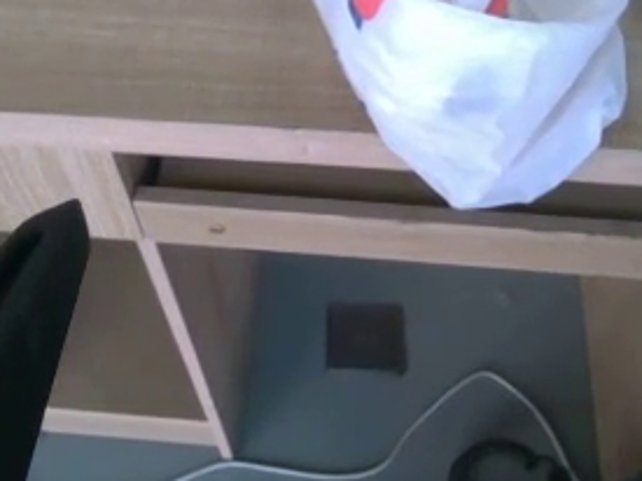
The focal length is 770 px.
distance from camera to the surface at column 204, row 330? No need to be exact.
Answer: 74 cm.
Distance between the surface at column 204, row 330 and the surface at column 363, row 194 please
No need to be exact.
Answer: Just about 30 cm.
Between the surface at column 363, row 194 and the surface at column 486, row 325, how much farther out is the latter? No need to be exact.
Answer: Roughly 57 cm farther from the camera.
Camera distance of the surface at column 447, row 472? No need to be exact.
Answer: Somewhere near 97 cm.
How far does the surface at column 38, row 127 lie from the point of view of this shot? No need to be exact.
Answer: Estimated at 42 cm.
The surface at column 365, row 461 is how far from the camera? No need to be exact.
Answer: About 97 cm.
